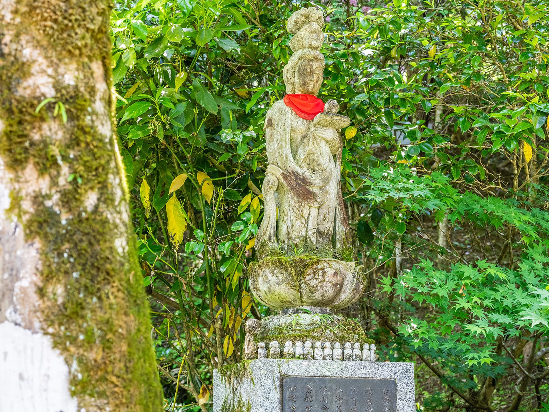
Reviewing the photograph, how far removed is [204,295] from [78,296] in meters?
3.42

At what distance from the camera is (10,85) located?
5.61ft

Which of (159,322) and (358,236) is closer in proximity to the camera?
(358,236)

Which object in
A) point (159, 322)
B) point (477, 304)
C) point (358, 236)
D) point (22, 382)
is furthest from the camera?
point (159, 322)

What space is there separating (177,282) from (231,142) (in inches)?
48.2

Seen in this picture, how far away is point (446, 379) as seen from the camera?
5.59 meters

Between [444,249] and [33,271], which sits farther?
[444,249]

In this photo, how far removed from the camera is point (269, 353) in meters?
3.26

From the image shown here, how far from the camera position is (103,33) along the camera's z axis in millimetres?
1877

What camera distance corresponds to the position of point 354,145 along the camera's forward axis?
5.00 metres

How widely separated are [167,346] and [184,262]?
3.41 feet

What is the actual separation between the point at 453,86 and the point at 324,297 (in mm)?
2703

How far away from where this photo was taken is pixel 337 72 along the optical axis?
4.62 m

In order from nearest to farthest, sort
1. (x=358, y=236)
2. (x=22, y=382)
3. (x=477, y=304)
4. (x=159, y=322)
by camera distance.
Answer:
(x=22, y=382)
(x=477, y=304)
(x=358, y=236)
(x=159, y=322)

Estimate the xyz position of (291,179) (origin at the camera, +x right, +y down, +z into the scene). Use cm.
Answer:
(10, -16, 376)

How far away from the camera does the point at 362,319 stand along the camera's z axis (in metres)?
6.11

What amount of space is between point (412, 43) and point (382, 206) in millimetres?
1503

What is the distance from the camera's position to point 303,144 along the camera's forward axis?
151 inches

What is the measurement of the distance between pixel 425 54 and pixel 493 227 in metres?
1.81

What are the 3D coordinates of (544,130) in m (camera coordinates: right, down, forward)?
(2.76, -0.77, 6.12)

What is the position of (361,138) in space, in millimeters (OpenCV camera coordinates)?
(720, -563, 4989)

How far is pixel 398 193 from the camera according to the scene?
156 inches

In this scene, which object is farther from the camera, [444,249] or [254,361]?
[444,249]
